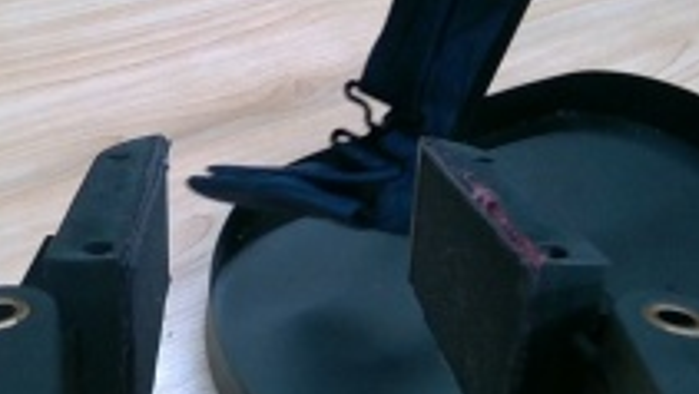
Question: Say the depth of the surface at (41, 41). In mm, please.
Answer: 371 millimetres or so.

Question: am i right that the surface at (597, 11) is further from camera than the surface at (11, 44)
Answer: yes

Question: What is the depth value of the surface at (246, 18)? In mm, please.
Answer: Estimated at 420 millimetres.

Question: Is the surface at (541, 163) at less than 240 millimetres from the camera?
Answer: no

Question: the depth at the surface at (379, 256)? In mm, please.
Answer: Depth: 324 millimetres.

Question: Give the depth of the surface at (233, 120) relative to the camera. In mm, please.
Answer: Maybe 364 millimetres.

